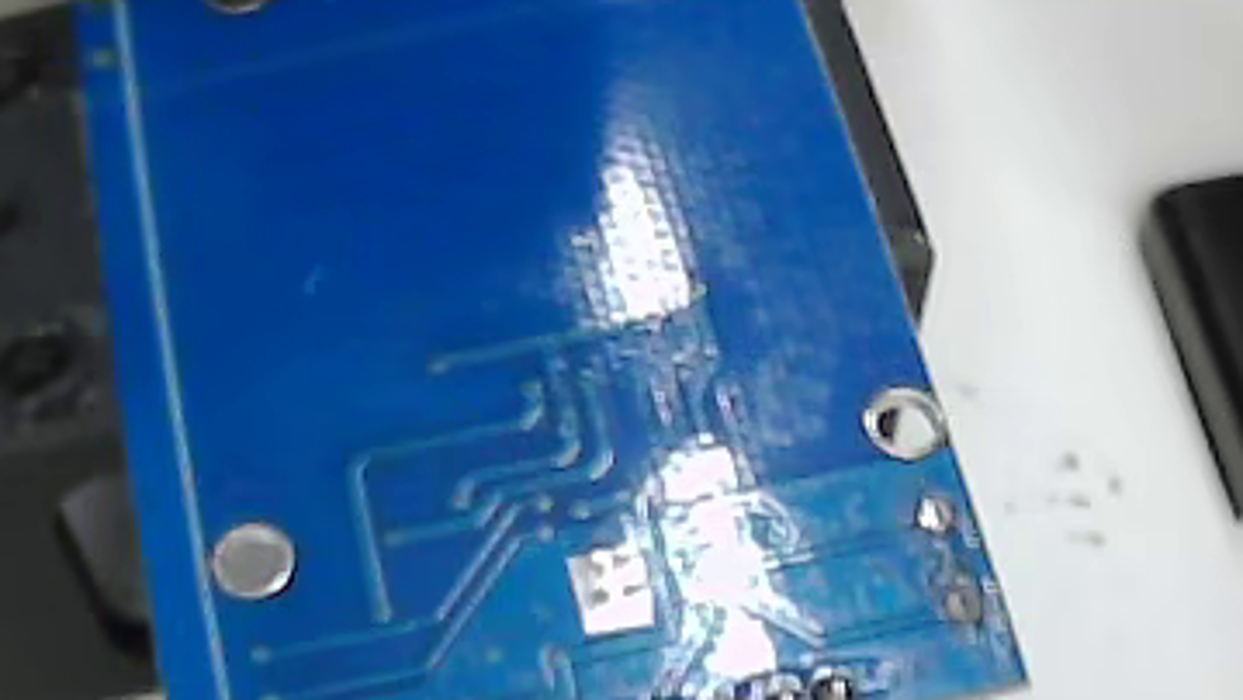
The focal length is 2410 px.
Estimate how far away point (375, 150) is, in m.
0.269
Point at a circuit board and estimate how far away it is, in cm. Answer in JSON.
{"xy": [548, 476], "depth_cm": 25.1}
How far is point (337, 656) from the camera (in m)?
0.243
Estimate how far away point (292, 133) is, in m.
0.270
